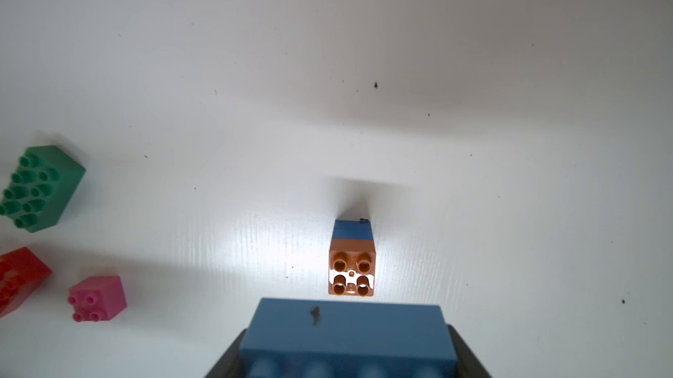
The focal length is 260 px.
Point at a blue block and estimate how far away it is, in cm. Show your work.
Position in the image: (358, 362)
Opposite edges: (243, 362), (455, 371)
Size in pixels = sqrt((455 - 243)^2 + (371 - 362)^2) = 212 px
True size: about 6.1 cm
Distance = focal length * true size / size in pixels = 260 * 6.1 / 212 = 7.5 cm
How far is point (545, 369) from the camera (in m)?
0.261
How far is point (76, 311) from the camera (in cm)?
23.3
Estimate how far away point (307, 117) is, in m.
0.213
